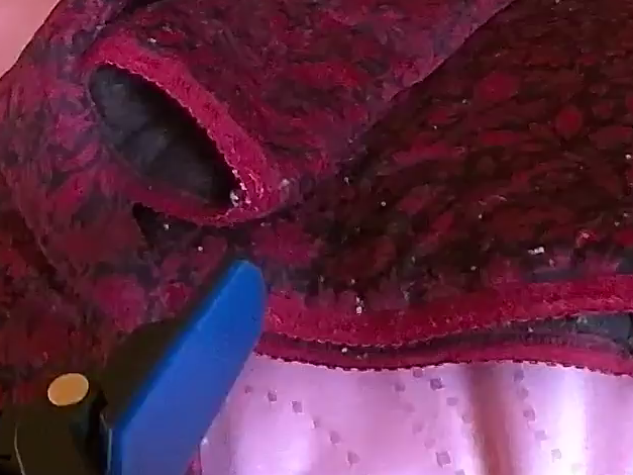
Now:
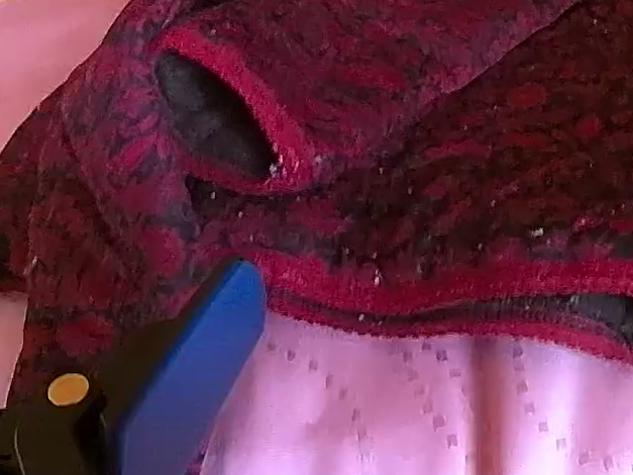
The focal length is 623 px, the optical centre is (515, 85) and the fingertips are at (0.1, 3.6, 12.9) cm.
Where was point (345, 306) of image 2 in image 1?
[327, 340]
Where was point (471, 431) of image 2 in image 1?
[479, 463]
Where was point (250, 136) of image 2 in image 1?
[203, 155]
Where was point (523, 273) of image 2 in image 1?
[526, 297]
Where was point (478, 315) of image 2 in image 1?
[476, 343]
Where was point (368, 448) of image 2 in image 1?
out of view
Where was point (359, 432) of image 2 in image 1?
out of view
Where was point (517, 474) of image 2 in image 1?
out of view
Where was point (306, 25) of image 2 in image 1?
[252, 21]
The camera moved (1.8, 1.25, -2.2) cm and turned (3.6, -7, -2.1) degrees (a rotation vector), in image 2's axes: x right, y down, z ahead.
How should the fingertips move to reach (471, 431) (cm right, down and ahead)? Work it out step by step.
Match in image 1: (479, 463)
Lens distortion: too large to triangulate
Depth by eye ≈ 17.3 cm
Right of the camera ≈ -1.4 cm
Down from the camera ≈ 10.8 cm
Offset = (right, down, depth) - fingertips = (-1.4, 10.8, 17.3) - (0.1, 3.6, 12.9) = (-1.5, 7.2, 4.4) cm
Between the fingers? no
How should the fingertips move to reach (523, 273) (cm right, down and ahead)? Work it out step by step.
Match in image 1: (526, 297)
Lens distortion: small
Without the rotation = (526, 297) rotated by (-3.6, 7, 2.1) degrees = (595, 346)
Parallax in y = 346 - 273 = 73 px
Pixels from centre = 346 - 85 = 261 px
Depth = (focal length · move down - pixels from centre · move ahead) / parallax = (623 · 1.25 - 261 · (-2.2)) / 73 = (778.75 - (-574.2)) / 73 = 1352.95 / 73 = 18.5 cm
Right of the camera = (x - centre x) · depth / focal length = (523 - 515) · 18.5 / 623 = 0.2 cm
Down from the camera = (y - centre y) · depth / focal length = (273 - 85) · 18.5 / 623 = 5.6 cm
Offset = (right, down, depth) - fingertips = (0.2, 5.6, 18.5) - (0.1, 3.6, 12.9) = (0.1, 2.0, 5.6) cm
Between the fingers? no
